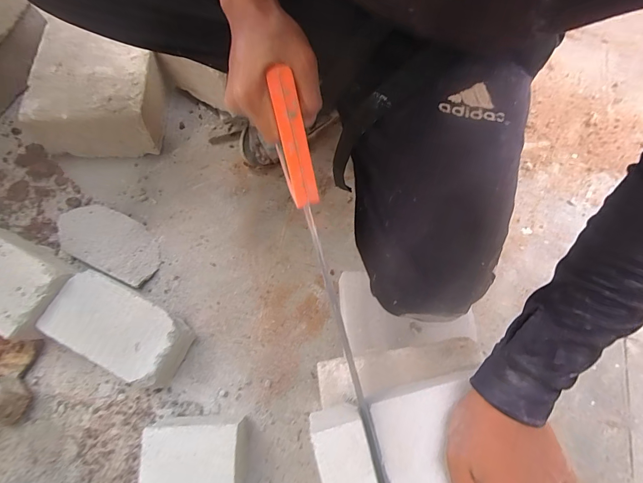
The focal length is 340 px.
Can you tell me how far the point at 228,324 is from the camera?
56.8 cm

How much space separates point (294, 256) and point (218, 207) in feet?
0.576

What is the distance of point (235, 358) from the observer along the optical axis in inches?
21.72

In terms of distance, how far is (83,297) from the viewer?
1.649 ft

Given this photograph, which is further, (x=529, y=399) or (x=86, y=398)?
(x=86, y=398)

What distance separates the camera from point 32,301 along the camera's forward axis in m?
0.475

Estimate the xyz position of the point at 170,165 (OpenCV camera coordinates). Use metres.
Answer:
(-0.298, -0.150, 0.666)

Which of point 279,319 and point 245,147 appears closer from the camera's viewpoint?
point 279,319

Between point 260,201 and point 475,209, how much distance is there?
40.4 centimetres

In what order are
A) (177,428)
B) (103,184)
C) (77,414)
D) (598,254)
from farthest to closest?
(103,184), (77,414), (177,428), (598,254)

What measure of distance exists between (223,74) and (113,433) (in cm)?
59.5

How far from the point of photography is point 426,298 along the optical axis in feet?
1.151

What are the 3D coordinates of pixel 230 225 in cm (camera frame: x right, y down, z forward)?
(-17.0, -2.9, 62.6)

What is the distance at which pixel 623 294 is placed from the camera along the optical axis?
0.780ft

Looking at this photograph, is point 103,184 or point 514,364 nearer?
point 514,364

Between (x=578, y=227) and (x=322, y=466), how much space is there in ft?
2.168

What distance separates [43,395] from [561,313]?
702 millimetres

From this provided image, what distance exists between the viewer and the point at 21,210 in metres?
0.627

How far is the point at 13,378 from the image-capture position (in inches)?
20.13

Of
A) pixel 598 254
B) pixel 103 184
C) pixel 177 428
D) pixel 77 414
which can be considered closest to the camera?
pixel 598 254

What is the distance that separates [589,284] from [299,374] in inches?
16.64

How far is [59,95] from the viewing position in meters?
0.575

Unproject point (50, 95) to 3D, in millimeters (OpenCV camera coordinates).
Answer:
(-464, -249, 575)
